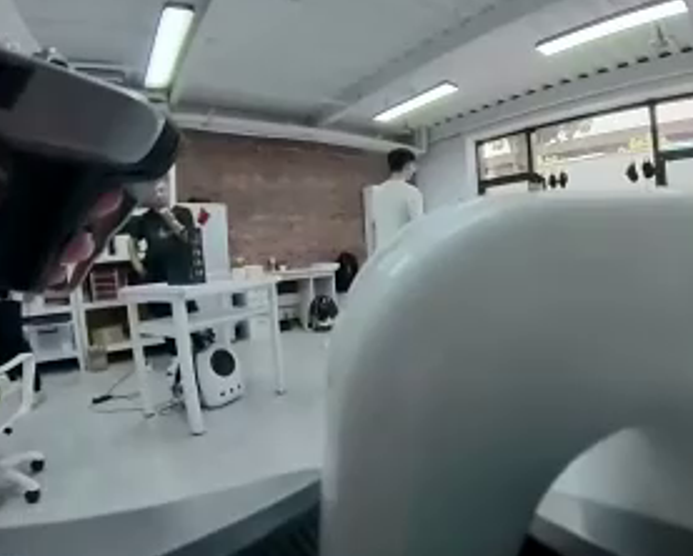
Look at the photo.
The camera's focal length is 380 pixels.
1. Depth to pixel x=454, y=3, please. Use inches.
101.4in
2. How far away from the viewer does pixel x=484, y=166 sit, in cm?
497.8cm
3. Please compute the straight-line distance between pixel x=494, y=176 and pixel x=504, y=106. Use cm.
96.8cm
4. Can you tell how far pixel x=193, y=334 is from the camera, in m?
2.387m
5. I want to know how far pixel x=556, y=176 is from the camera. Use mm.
4175mm
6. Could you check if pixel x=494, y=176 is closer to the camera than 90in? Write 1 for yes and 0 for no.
0
